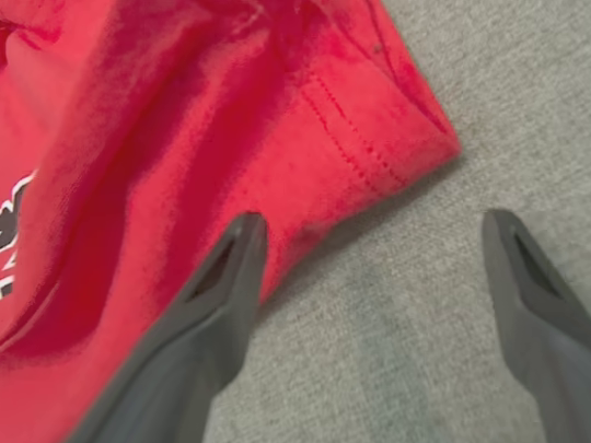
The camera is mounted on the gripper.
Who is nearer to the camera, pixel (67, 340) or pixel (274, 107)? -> pixel (274, 107)
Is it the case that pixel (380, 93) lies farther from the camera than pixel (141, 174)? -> nope
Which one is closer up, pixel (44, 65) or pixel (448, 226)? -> pixel (448, 226)
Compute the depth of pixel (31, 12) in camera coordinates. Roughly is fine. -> 26 centimetres
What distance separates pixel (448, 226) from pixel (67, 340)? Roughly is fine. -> 12 centimetres
